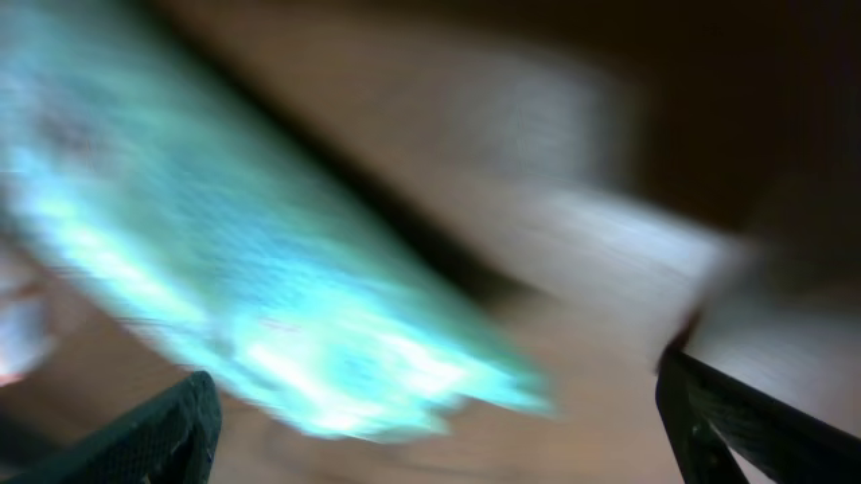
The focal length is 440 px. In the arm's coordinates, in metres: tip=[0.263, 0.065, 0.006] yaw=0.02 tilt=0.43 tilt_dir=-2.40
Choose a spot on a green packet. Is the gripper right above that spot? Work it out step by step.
Green packet: pixel (354, 360)
Going straight down, the gripper lands at: (437, 370)
Offset right in the picture ≈ -0.020 m
Offset up in the picture ≈ -0.002 m
Picture right, in the arm's axes = (cos(yaw), sin(yaw)) = (cos(0.02), sin(0.02)) = (1.000, 0.020)
Picture up, in the arm's axes = (-sin(yaw), cos(yaw)) = (-0.020, 1.000)
Move = offset right * picture right + offset up * picture up = -0.020 * (1.000, 0.020) + (-0.002) * (-0.020, 1.000) = (-0.020, -0.002) m
Goal = tip + move = (0.263, 0.065) + (-0.020, -0.002) = (0.243, 0.063) m
Distance to move = sqrt((-0.020)^2 + (-0.002)^2) = 0.02010 m
Lined up (within 0.02 m)? 0.02010 >= 0.02, so no
